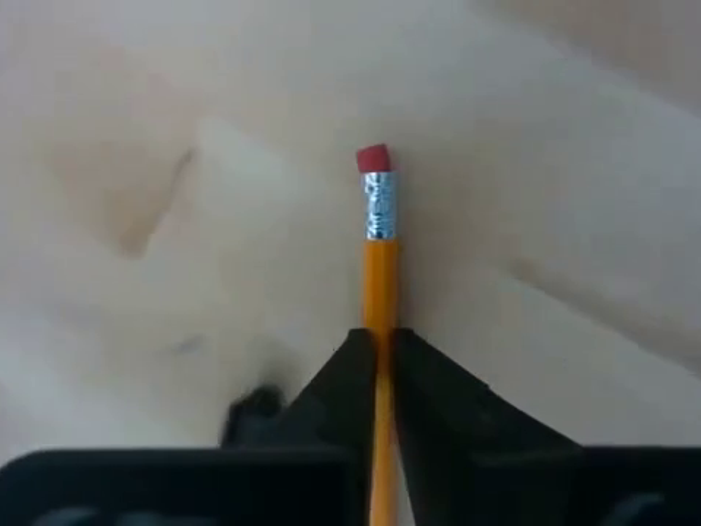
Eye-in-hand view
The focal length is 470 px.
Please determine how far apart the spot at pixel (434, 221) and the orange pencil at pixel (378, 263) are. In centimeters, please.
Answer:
1.7 centimeters
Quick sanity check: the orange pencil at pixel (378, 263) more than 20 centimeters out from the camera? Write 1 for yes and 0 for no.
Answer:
0
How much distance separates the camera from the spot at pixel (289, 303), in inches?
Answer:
4.7 inches
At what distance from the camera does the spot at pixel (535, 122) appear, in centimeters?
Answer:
10.6 centimeters
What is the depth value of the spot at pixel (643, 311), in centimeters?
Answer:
10.8 centimeters
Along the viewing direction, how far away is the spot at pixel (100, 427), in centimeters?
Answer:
13.2 centimeters
